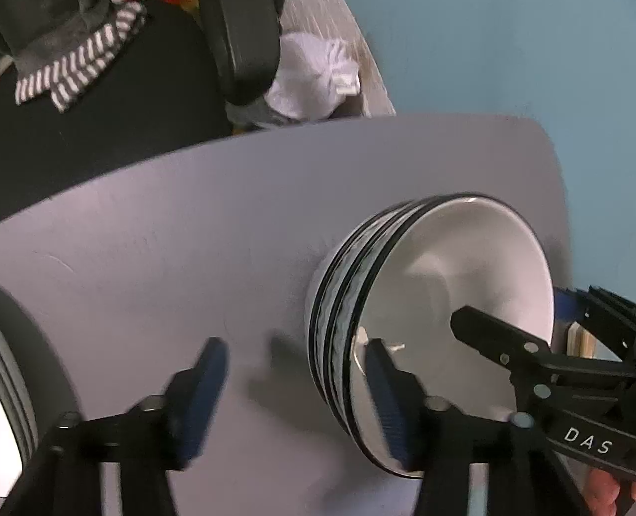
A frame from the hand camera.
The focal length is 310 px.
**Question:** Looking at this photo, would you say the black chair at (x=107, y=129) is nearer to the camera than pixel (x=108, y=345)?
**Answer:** No

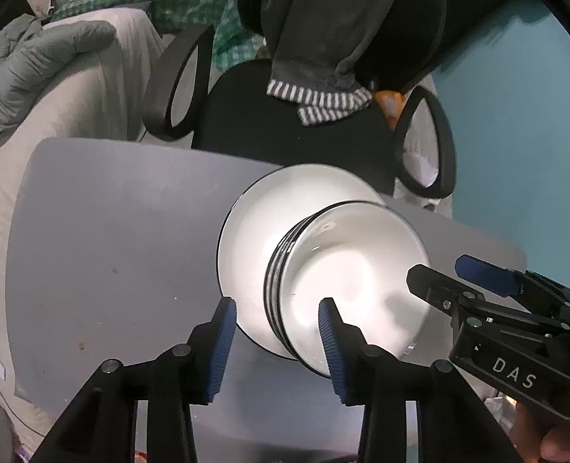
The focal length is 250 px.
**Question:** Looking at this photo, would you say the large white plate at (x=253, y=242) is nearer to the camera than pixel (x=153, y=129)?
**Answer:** Yes

